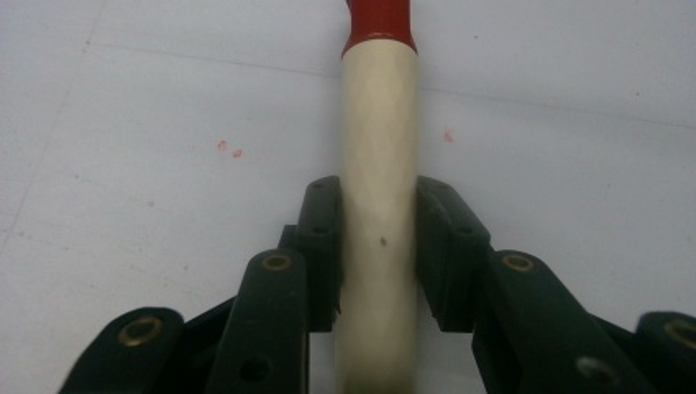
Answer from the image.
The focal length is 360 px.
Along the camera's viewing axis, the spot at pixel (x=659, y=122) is 12.1cm out.
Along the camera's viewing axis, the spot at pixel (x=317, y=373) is 8.7cm out.
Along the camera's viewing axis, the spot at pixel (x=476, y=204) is 11.4cm out.
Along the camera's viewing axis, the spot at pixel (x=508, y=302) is 6.1cm out.
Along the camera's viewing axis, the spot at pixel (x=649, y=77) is 12.5cm out.
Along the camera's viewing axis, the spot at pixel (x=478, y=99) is 12.4cm out.
